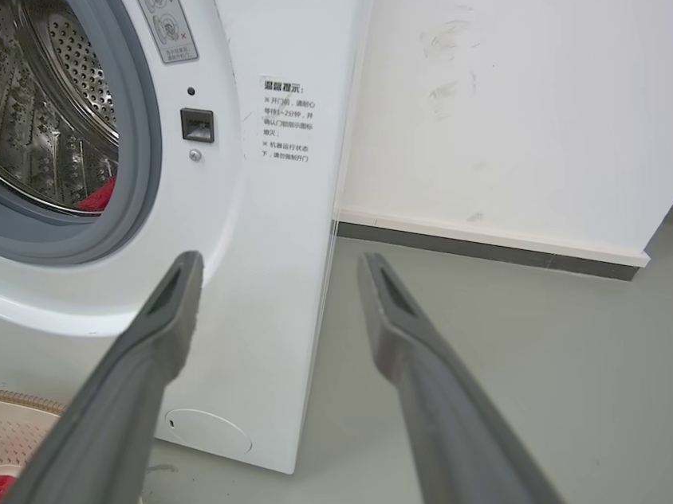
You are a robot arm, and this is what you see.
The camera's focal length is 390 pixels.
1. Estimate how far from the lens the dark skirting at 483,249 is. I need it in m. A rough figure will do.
0.98
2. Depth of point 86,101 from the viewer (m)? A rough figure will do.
0.65
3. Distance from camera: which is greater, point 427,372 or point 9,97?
point 9,97
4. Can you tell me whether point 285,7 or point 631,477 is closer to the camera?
point 285,7
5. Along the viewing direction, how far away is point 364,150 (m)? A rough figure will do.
0.87
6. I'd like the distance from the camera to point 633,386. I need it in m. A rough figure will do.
0.75
